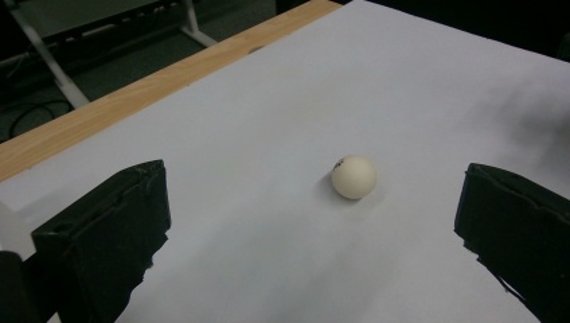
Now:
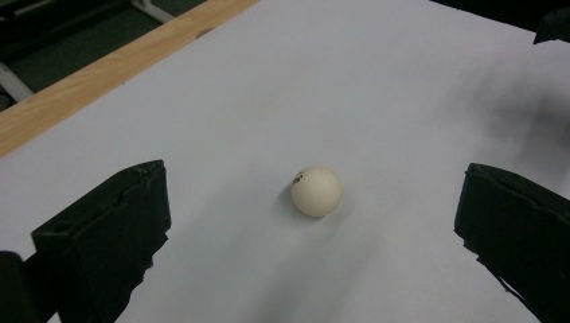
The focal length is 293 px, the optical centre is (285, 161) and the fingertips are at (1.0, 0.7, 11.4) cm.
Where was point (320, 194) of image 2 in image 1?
[357, 178]
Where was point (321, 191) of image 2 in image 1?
[358, 175]
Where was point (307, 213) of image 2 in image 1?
[345, 195]
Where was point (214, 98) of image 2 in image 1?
[263, 102]
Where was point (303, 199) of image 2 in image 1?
[341, 183]
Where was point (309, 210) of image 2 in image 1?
[347, 192]
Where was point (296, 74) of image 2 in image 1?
[337, 85]
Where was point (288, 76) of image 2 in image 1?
[330, 86]
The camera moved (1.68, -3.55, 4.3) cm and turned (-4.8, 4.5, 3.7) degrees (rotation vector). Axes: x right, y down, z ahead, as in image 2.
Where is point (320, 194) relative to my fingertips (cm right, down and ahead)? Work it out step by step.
Match in image 1: (357, 178)
Lens distortion: small
Without the rotation = (357, 178) rotated by (4.8, -4.5, -3.7) degrees = (333, 149)
Parallax in y = 149 - 194 = -45 px
Pixels from centre = 149 - 161 = -12 px
Depth = (focal length * move down - pixels from centre * move ahead) / parallax = (293 * (-3.55) - (-12) * 4.3) / (-45) = (-1040.15 - (-51.6)) / (-45) = -988.55 / (-45) = 22.0 cm
Right of the camera = (x - centre x) * depth / focal length = (320 - 285) * 22.0 / 293 = 2.6 cm
Down from the camera = (y - centre y) * depth / focal length = (194 - 161) * 22.0 / 293 = 2.5 cm
Offset = (right, down, depth) - fingertips = (2.6, 2.5, 22.0) - (1.0, 0.7, 11.4) = (1.6, 1.8, 10.6) cm
If I closed now, would that point be between the fingertips? no
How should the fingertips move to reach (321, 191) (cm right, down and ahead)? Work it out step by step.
Match in image 1: (358, 175)
Lens distortion: small
Without the rotation = (358, 175) rotated by (4.8, -4.5, -3.7) degrees = (334, 146)
Parallax in y = 146 - 191 = -45 px
Pixels from centre = 146 - 161 = -15 px
Depth = (focal length * move down - pixels from centre * move ahead) / parallax = (293 * (-3.55) - (-15) * 4.3) / (-45) = (-1040.15 - (-64.5)) / (-45) = -975.65 / (-45) = 21.7 cm
Right of the camera = (x - centre x) * depth / focal length = (321 - 285) * 21.7 / 293 = 2.7 cm
Down from the camera = (y - centre y) * depth / focal length = (191 - 161) * 21.7 / 293 = 2.2 cm
Offset = (right, down, depth) - fingertips = (2.7, 2.2, 21.7) - (1.0, 0.7, 11.4) = (1.7, 1.5, 10.3) cm
If I closed now, would that point be between the fingertips? no
